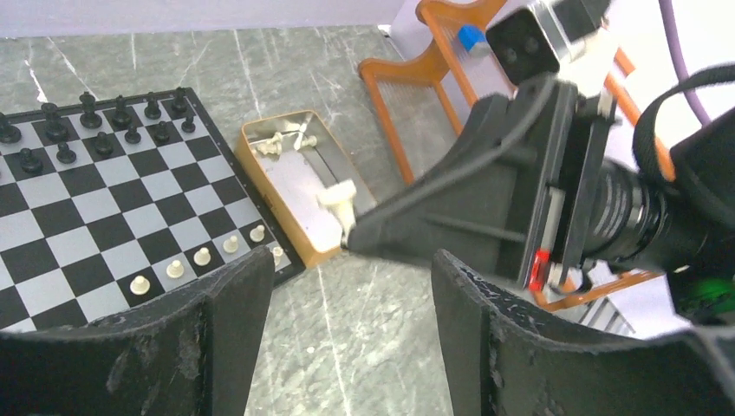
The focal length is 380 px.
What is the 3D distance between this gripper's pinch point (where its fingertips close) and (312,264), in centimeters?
31.3

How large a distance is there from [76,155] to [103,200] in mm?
58

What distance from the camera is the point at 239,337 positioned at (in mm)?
111

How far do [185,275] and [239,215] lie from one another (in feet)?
0.297

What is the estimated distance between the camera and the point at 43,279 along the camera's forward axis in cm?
32.2

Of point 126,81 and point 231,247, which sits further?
point 126,81

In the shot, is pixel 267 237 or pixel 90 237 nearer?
pixel 90 237

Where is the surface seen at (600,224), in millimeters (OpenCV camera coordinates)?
(118, 7, 187)

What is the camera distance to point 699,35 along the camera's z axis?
0.491 meters

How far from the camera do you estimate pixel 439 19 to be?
23.15 inches

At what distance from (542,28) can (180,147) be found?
0.397 m

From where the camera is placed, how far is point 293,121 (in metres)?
0.519

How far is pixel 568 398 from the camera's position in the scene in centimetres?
5.5

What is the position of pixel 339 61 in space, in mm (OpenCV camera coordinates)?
(-50, -273, 683)

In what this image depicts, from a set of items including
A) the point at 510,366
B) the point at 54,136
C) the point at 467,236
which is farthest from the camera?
the point at 54,136

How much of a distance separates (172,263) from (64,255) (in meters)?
0.089

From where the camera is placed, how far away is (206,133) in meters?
0.465

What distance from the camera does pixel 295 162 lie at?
0.524m

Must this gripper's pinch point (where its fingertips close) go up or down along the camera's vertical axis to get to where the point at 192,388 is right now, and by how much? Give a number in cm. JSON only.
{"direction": "down", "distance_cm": 2.2}

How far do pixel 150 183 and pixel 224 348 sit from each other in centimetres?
36.9

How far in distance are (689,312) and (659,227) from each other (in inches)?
2.42

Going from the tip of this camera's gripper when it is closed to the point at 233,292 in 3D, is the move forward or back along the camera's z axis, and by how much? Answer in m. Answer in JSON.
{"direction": "back", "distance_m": 0.045}

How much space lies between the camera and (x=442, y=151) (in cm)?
68.3

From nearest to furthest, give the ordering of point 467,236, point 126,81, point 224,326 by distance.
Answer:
point 224,326 → point 467,236 → point 126,81

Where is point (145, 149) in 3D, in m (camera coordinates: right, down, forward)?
(-0.250, -0.069, 0.419)

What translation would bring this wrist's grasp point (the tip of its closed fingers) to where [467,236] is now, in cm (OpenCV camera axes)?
(5.4, -0.5, 2.8)

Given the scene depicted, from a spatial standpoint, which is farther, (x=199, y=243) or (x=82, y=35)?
(x=82, y=35)
